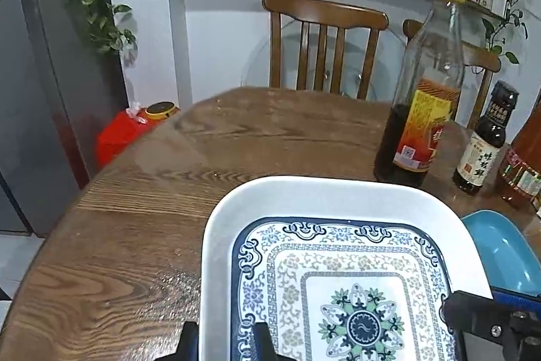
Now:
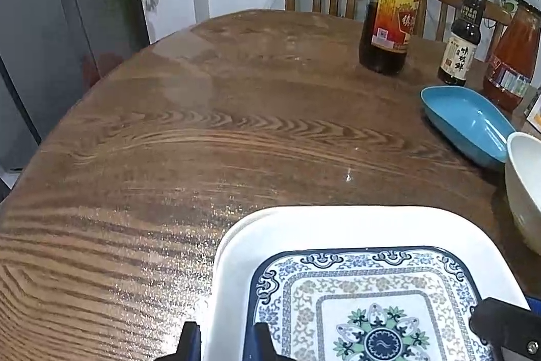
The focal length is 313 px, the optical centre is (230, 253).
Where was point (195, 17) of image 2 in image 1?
[175, 75]
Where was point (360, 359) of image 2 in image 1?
moved
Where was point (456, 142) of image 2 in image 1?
hidden
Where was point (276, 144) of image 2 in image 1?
hidden
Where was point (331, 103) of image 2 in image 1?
hidden
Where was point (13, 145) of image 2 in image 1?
out of view
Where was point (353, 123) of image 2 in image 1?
hidden
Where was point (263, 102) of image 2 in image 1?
hidden
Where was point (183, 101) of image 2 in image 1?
[176, 263]
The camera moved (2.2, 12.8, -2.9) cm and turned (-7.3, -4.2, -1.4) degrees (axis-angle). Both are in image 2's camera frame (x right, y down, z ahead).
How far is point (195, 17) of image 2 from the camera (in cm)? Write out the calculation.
Same point in image 1: (175, 75)
Lens distortion: too large to triangulate
Estimated depth ≈ 102.7 cm
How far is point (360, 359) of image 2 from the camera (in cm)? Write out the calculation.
Same point in image 1: it moved, so can't triangulate
Estimated depth ≈ 12.1 cm
